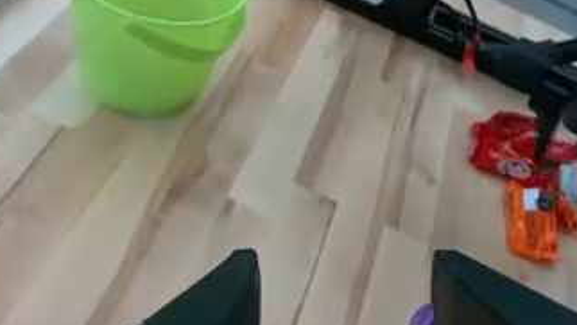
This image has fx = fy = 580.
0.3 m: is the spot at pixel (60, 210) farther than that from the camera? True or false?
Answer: true
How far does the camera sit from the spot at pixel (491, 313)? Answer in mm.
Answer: about 79 mm
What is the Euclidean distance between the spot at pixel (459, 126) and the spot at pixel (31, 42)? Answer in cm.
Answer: about 43 cm
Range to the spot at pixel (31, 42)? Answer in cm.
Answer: about 51 cm
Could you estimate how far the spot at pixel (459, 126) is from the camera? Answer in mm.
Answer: about 616 mm
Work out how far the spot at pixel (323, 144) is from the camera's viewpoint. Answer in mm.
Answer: about 542 mm
